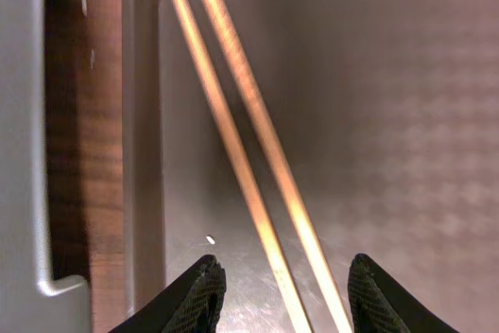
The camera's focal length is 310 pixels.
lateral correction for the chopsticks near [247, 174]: left
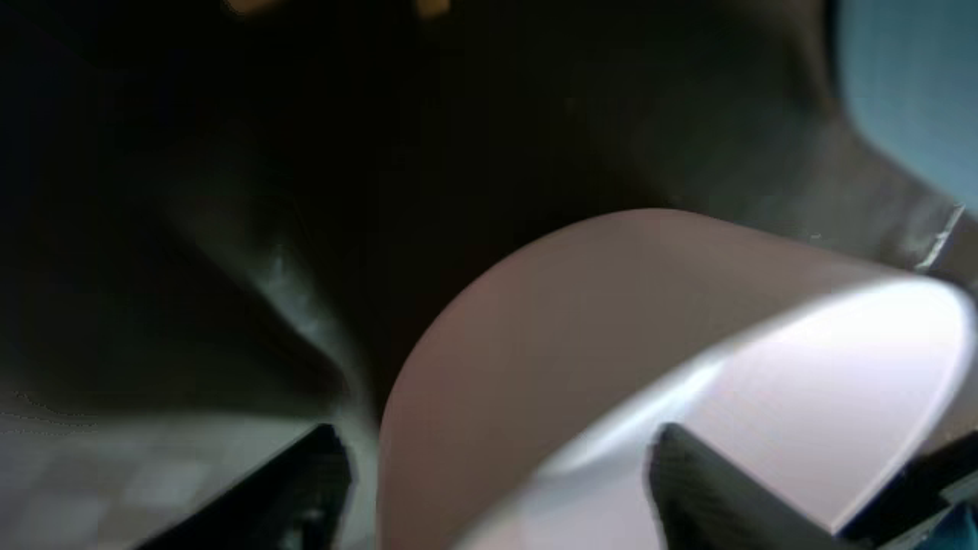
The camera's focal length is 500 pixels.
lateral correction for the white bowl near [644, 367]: right
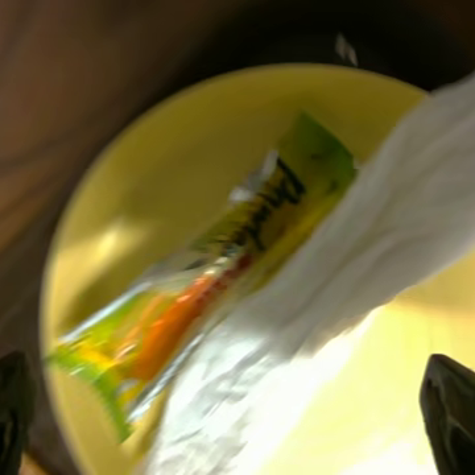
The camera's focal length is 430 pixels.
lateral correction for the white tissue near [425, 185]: right
